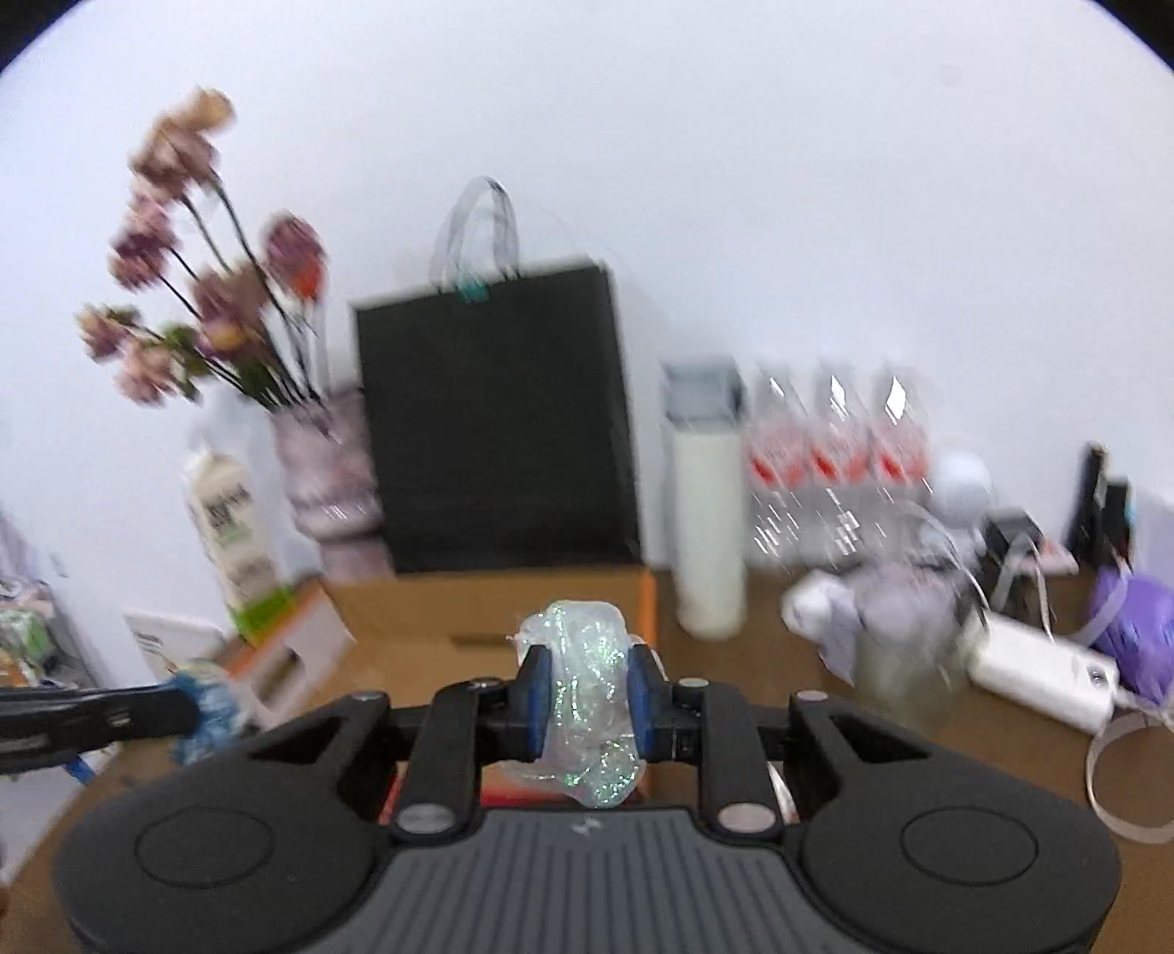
By my estimate, the white tumbler is 16.5 inches from the camera.
The real-world width of the white tumbler is close to 2.3 inches.
The distance from the camera to the white power bank is 11.6 inches.
In the real scene, the white power bank at x=1042, y=676 and the white tumbler at x=708, y=507 are separated by 12.1 inches, point to point.
